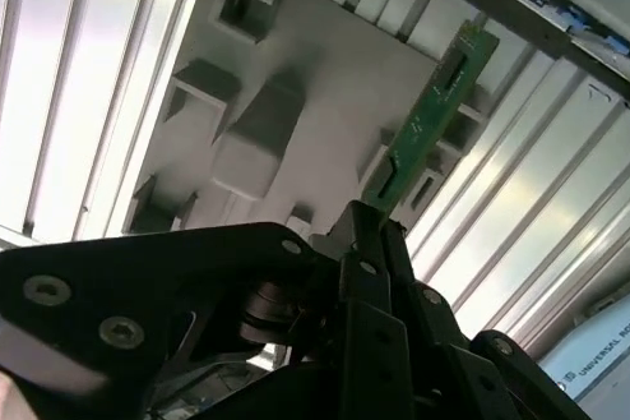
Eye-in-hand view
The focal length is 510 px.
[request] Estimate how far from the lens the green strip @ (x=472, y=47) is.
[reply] Approximately 6.2 inches.
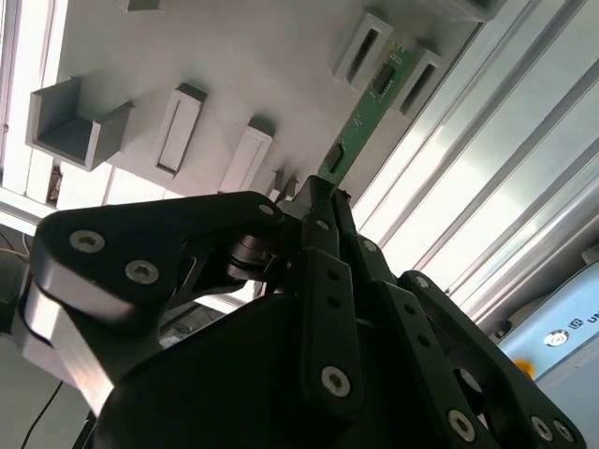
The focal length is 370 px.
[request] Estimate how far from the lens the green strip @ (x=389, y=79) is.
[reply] Approximately 6.2 inches.
